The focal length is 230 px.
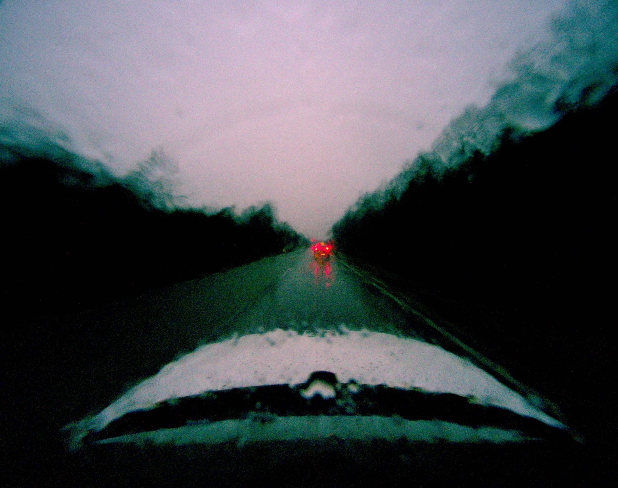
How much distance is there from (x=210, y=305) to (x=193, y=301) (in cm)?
66

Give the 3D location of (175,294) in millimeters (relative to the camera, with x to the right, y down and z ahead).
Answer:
(-4338, 1619, 7277)

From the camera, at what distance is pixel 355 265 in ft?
54.8

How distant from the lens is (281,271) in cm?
1272

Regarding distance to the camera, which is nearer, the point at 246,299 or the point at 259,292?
the point at 246,299

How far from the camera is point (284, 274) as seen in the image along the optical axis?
11732 mm

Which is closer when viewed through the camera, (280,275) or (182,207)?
(280,275)

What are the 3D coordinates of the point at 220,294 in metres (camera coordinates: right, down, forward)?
(-2.97, 1.63, 7.41)

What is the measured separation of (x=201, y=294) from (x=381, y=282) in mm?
6547

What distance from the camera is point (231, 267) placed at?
51.6 ft

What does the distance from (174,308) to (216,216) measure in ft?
67.7

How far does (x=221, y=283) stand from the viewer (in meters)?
9.34

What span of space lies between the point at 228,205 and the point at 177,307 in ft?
102

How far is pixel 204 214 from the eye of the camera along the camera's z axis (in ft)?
70.7

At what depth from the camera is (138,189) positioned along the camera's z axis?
13.4 metres

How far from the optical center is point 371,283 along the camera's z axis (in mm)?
9109

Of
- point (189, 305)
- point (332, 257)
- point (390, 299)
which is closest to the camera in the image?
point (189, 305)

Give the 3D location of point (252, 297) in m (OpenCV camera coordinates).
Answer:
(-1.77, 1.58, 6.73)

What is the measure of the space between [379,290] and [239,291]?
4678mm

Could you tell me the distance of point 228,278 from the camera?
10595 mm

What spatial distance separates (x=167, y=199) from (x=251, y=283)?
48.0 feet

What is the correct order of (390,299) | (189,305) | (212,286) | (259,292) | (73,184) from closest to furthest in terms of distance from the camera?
(189,305) < (390,299) < (259,292) < (212,286) < (73,184)
